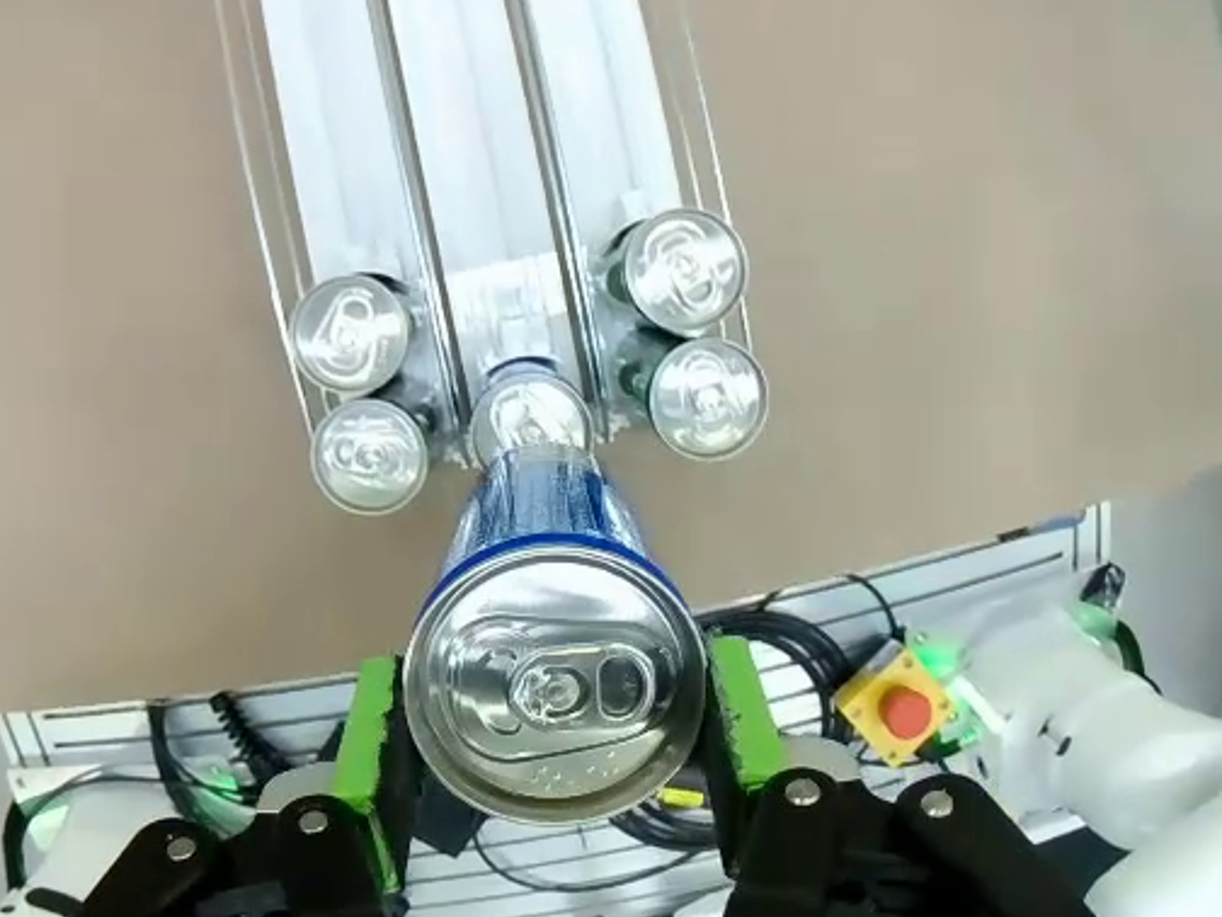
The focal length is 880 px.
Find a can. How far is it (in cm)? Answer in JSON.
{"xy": [556, 651], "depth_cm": 13.3}
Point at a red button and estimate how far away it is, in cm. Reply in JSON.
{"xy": [908, 712], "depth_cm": 59.0}
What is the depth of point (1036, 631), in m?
0.64
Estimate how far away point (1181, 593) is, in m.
1.41
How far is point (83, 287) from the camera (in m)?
0.49
